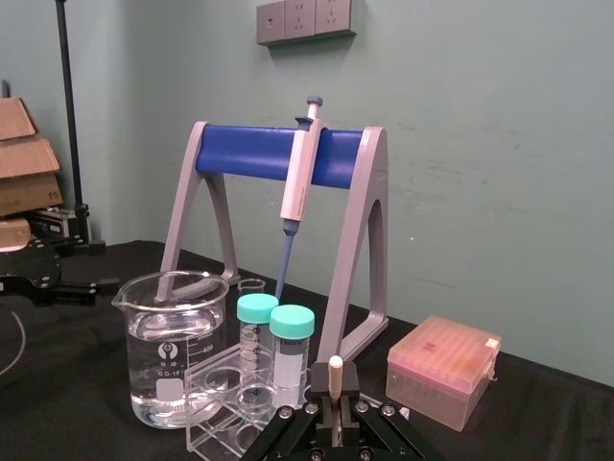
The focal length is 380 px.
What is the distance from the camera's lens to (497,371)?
0.445 metres

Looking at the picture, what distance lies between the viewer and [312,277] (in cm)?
100.0

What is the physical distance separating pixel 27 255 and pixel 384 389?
40.2 centimetres

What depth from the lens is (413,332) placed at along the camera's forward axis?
417mm

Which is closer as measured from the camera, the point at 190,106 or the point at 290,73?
the point at 290,73

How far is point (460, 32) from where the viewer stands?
2.300 feet

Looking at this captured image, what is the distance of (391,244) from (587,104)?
1.418 feet

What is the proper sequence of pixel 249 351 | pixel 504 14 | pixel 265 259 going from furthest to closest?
1. pixel 265 259
2. pixel 504 14
3. pixel 249 351

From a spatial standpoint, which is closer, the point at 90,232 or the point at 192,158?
the point at 192,158

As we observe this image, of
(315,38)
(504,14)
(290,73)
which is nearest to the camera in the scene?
(504,14)

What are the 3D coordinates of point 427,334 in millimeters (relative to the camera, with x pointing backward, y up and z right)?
(-418, -109, 129)

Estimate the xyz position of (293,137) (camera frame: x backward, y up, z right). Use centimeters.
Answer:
(-47.0, 12.3, -2.2)

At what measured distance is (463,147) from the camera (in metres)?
0.732

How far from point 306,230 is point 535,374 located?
635 millimetres

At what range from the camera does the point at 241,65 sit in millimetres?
1013

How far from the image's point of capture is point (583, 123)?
62.1 centimetres

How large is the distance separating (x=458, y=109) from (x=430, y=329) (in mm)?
483

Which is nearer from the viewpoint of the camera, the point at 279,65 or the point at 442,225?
the point at 442,225

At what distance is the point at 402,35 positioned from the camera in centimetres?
76.1

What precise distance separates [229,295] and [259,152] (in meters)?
0.255

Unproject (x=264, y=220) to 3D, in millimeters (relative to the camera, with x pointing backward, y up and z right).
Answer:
(-1063, 46, -130)

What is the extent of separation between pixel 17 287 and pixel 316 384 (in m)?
0.362

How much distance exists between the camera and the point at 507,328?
0.745 m
